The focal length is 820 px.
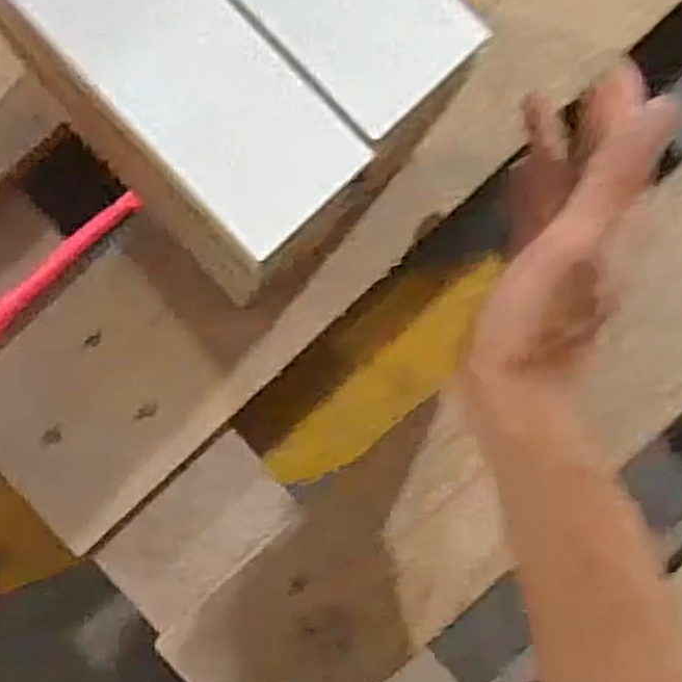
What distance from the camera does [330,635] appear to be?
43.7cm

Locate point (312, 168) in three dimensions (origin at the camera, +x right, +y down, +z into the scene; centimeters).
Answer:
(-1.5, -6.9, 36.1)

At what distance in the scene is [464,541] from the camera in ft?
1.521

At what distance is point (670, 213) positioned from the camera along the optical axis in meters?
0.503

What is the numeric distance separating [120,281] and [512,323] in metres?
0.203

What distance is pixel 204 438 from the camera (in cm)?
44.6

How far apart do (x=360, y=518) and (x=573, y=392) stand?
13.8 cm

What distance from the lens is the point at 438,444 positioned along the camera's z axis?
0.460 meters

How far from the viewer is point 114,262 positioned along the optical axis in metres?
0.438

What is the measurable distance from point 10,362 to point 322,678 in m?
0.243

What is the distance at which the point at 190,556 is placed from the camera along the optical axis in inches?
17.74

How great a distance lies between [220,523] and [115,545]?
62 millimetres

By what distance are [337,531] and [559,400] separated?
0.142m

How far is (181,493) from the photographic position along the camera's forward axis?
0.459 metres

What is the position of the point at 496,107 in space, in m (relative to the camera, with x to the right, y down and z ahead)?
(0.078, -0.122, 0.499)

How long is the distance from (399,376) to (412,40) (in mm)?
260

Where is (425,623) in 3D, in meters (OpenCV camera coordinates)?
(0.045, 0.157, 0.454)

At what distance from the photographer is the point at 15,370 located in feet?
1.403
